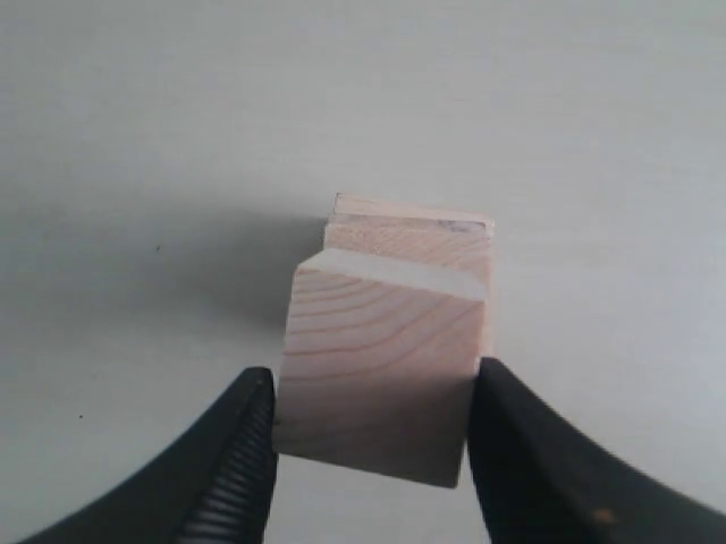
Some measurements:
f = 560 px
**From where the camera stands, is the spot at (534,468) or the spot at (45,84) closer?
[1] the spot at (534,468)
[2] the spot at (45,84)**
[1] the spot at (534,468)

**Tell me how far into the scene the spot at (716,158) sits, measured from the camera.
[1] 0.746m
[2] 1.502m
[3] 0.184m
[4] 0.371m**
[4] 0.371m

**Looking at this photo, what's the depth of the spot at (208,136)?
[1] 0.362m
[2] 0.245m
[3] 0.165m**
[1] 0.362m

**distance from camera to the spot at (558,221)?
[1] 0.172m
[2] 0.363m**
[2] 0.363m

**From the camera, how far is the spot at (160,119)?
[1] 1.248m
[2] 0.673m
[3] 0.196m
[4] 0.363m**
[4] 0.363m

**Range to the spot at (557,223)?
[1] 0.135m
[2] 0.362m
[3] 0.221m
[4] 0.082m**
[2] 0.362m

